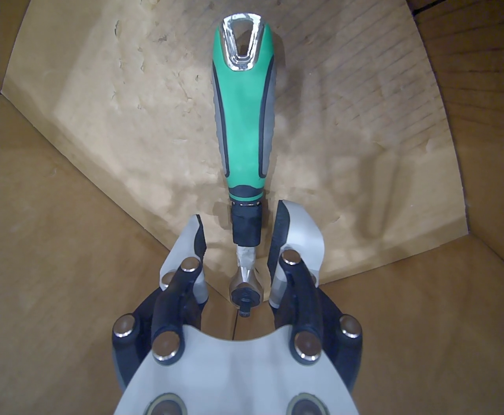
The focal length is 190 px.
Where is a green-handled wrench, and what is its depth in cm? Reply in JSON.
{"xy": [244, 75], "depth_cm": 7.4}
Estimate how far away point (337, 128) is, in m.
0.10
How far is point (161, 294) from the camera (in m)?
0.08
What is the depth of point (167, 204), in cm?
15.3
